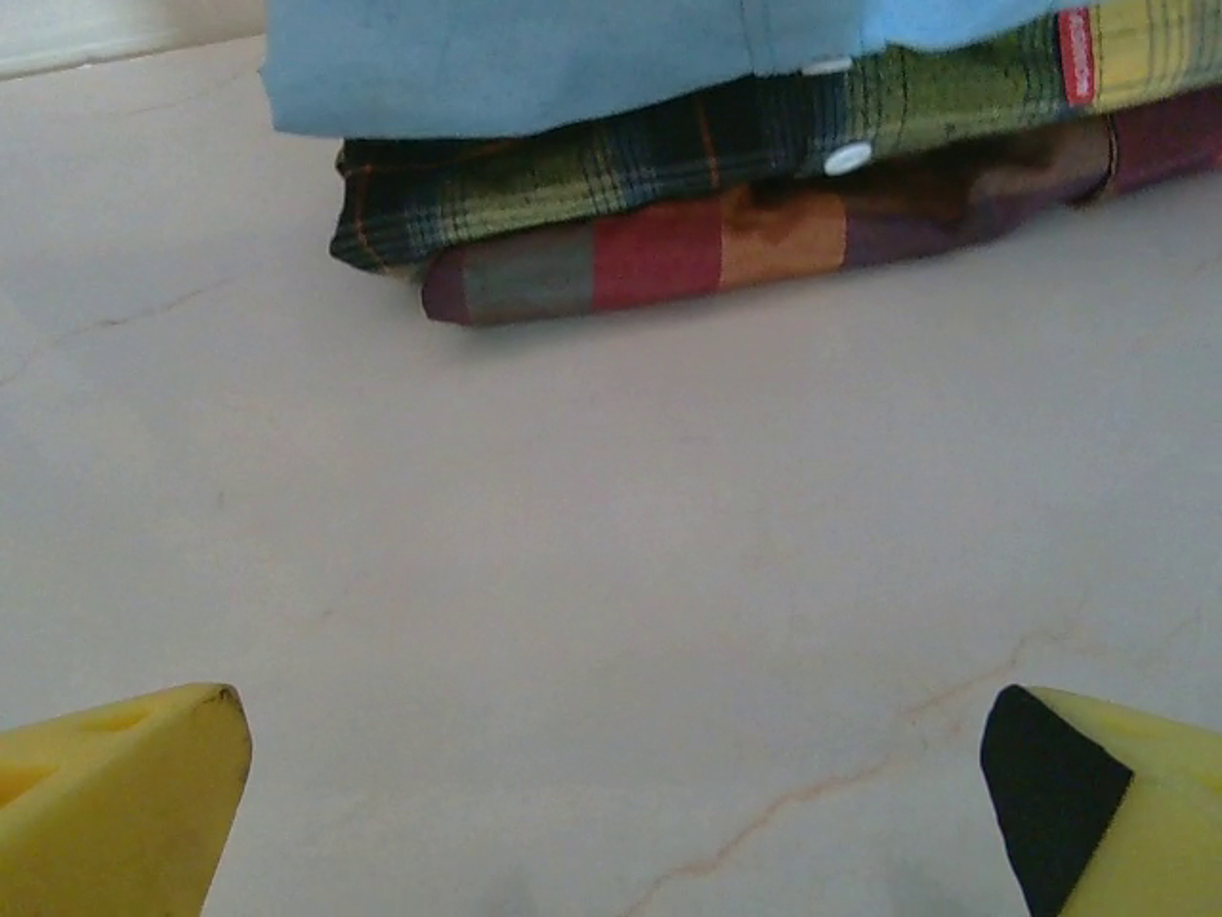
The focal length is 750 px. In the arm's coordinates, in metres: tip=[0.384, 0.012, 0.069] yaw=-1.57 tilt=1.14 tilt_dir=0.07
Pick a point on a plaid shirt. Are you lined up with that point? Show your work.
Plaid shirt: pixel (631, 161)
Where the gripper would land if lowered vertically: (661, 827)
Error right in the picture ≈ 0.002 m
Error up in the picture ≈ 0.150 m
Picture right, in the arm's axes = (cos(yaw), sin(yaw)) = (cos(-1.57), sin(-1.57)) = (0.001, -1.000)
Picture up, in the arm's axes = (-sin(yaw), cos(yaw)) = (1.000, 0.001)
Move = error right * picture right + error up * picture up = 0.002 * (0.001, -1.000) + 0.150 * (1.000, 0.001) = (0.150, -0.002) m
Goal = tip + move = (0.384, 0.012) + (0.150, -0.002) = (0.534, 0.010) m
Distance to move = sqrt(0.150^2 + (-0.002)^2) = 0.150 m
Lined up (within 0.02 m)? 0.150 >= 0.02, so no
